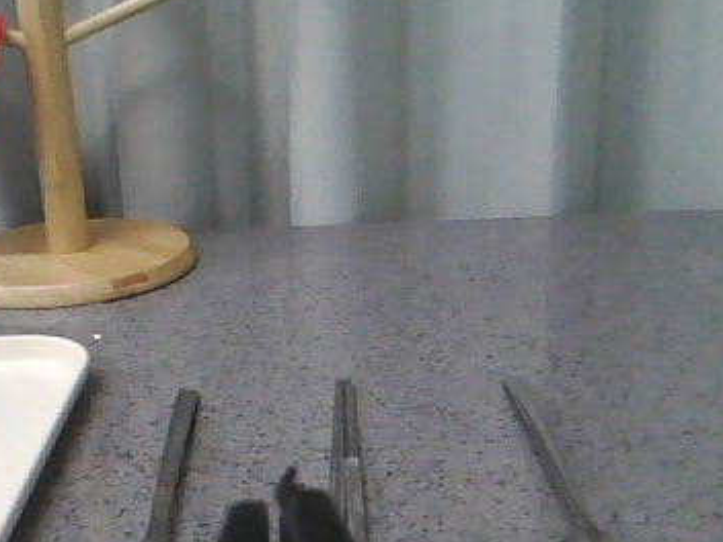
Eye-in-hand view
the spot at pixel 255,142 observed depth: 0.680 m
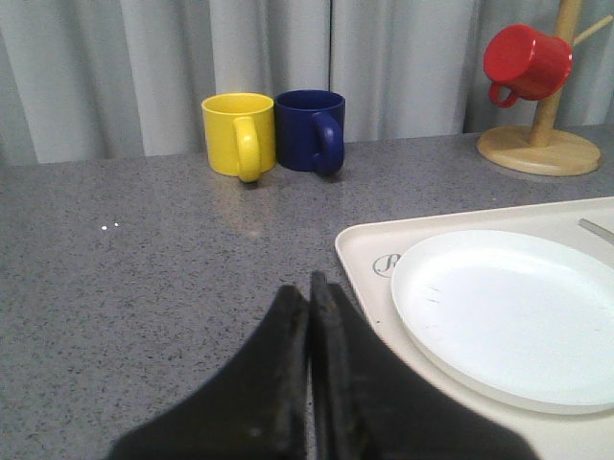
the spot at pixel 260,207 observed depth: 0.515 m
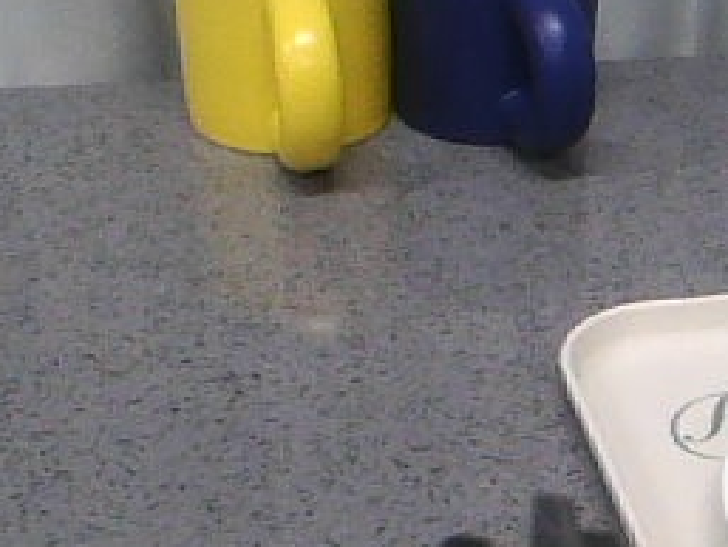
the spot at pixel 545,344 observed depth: 0.449 m
